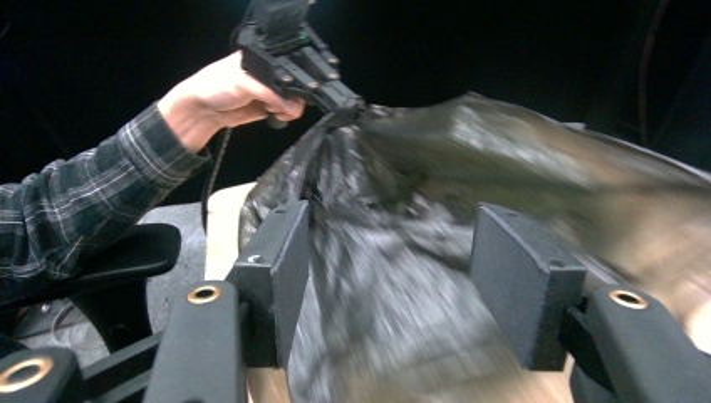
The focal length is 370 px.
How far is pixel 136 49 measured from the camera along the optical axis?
106.6 centimetres

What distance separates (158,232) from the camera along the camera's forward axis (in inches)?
19.21

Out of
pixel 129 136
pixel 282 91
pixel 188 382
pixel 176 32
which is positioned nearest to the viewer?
pixel 188 382

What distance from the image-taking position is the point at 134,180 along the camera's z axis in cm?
39.2

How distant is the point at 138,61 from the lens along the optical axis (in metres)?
1.084

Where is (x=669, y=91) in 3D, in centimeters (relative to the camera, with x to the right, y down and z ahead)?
(114.9, -40.1, 132.1)

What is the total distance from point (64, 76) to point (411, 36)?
1060 mm

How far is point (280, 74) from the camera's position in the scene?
0.307m

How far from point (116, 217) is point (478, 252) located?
1.384 feet

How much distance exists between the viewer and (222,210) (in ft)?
1.790

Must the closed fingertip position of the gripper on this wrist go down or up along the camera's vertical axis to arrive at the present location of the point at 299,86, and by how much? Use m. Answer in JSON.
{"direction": "up", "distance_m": 0.105}

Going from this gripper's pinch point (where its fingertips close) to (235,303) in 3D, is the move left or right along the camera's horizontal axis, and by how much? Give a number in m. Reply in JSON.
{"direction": "left", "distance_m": 0.031}

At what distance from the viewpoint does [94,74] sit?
1080 millimetres

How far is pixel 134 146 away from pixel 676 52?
1.675 metres

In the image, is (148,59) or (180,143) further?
(148,59)

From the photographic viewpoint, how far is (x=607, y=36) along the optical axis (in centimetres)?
133.0

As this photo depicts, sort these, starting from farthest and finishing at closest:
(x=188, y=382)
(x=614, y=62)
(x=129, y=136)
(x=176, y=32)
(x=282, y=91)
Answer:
1. (x=614, y=62)
2. (x=176, y=32)
3. (x=129, y=136)
4. (x=282, y=91)
5. (x=188, y=382)

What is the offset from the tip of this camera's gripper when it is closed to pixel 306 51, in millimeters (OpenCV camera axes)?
(-54, -144, 220)

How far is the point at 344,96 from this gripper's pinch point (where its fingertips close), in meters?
0.219

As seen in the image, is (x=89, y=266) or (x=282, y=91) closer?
(x=282, y=91)

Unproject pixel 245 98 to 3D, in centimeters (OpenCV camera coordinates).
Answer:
(-10.2, -9.6, 34.0)

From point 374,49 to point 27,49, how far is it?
0.991 m

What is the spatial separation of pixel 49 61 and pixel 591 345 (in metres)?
1.401

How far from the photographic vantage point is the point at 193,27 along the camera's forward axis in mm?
1063

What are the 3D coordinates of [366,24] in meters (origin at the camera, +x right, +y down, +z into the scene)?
(0.035, -0.547, 1.124)

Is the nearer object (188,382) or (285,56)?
(188,382)

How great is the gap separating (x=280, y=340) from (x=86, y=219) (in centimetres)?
42.0
